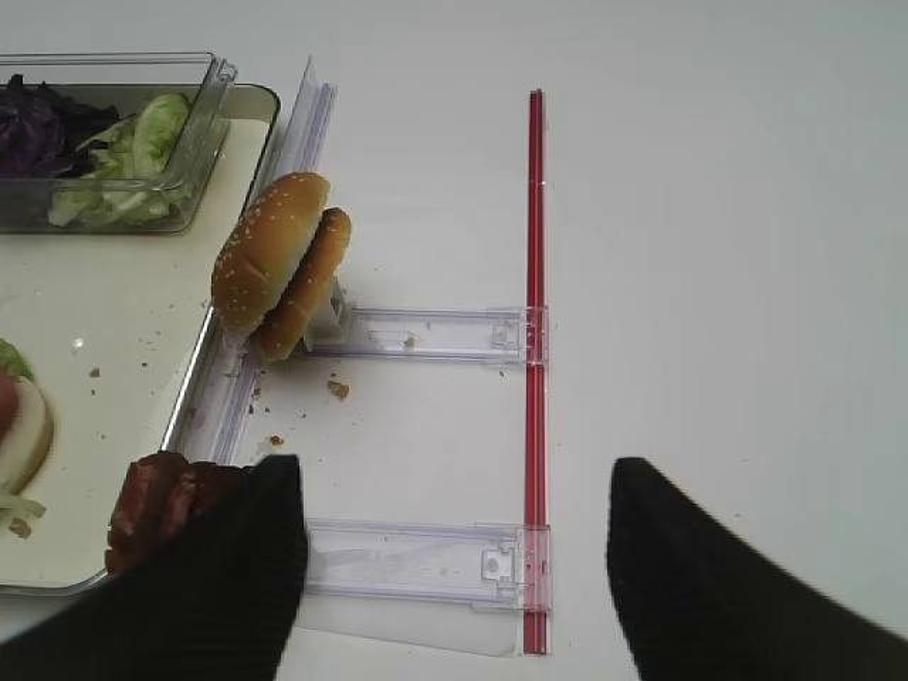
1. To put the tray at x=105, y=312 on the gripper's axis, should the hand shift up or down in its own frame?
Down.
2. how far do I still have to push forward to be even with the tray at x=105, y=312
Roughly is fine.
Approximately 29 cm.
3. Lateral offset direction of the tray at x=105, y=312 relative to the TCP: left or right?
Left.
